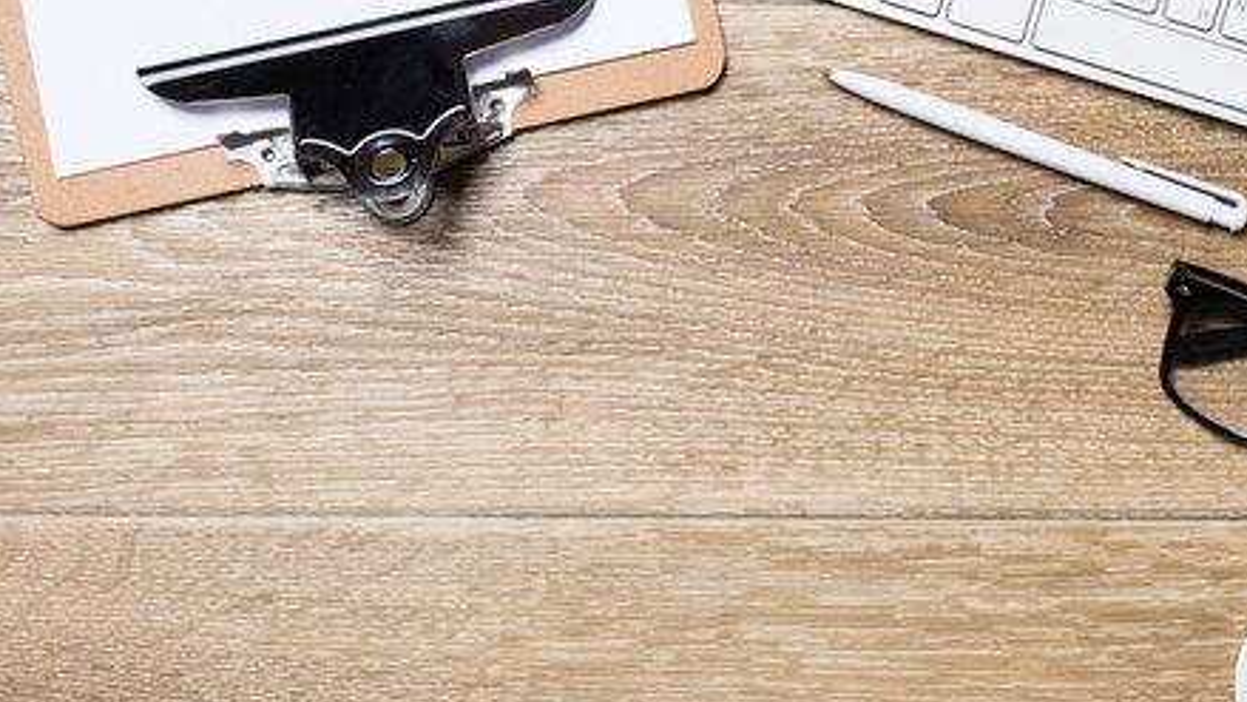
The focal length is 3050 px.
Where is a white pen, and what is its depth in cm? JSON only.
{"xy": [1060, 157], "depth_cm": 98.2}
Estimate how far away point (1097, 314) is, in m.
0.990
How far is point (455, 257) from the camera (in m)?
0.986
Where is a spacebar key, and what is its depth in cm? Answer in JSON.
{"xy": [1205, 72], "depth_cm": 98.1}
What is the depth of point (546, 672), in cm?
98.1
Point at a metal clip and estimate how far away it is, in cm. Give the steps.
Location: (379, 95)
Edges: (151, 89), (589, 4)
Apparent span = √((589 - 151)² + (89 - 4)²) = 446 px
True span ≈ 14.1 cm
Depth = focal length · true span / apparent span = 3050 · 14.1 / 446 = 96.4 cm
